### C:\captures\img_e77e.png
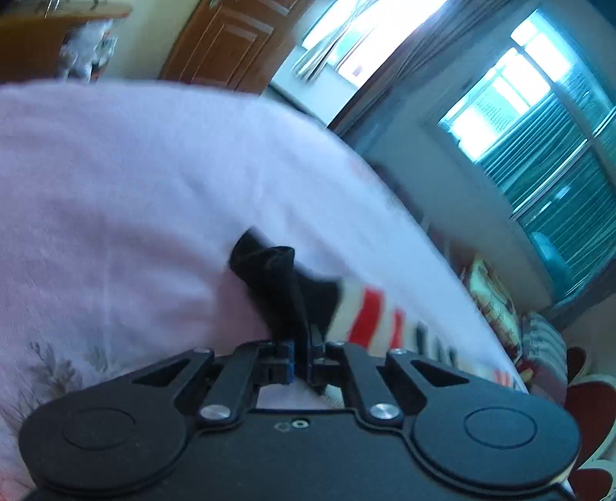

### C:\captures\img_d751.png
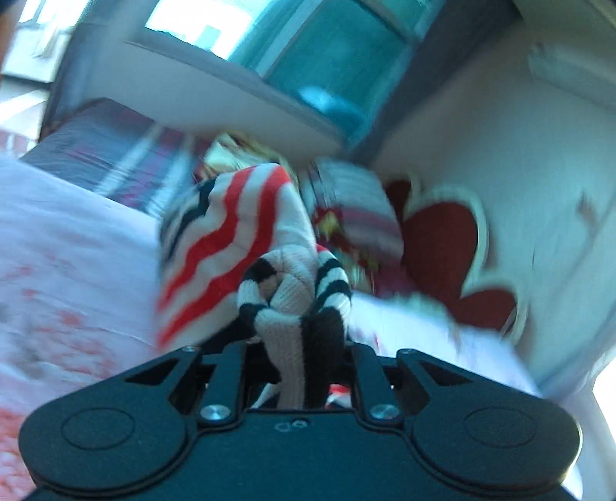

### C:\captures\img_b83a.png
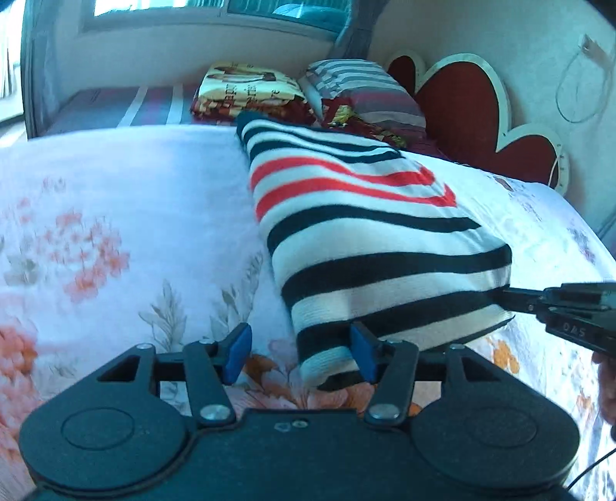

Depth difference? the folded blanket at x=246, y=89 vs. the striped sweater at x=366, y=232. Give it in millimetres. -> The gap is 787 millimetres.
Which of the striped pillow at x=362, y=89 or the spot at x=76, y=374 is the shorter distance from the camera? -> Pretty sure it's the spot at x=76, y=374.
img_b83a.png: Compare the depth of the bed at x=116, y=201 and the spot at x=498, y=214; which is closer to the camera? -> It's the bed at x=116, y=201.
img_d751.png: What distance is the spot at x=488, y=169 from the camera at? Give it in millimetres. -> Somewhere near 1390 millimetres.
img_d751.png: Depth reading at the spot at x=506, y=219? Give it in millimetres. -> The spot at x=506, y=219 sits about 1235 millimetres away.
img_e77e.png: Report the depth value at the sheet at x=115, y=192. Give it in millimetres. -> It's roughly 120 millimetres from the lens.
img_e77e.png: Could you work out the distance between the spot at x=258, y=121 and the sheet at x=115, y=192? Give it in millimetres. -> I'd say 199 millimetres.
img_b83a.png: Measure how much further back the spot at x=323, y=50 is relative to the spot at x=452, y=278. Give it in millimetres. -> 1253 millimetres, approximately.
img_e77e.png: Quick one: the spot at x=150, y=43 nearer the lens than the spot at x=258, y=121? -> no
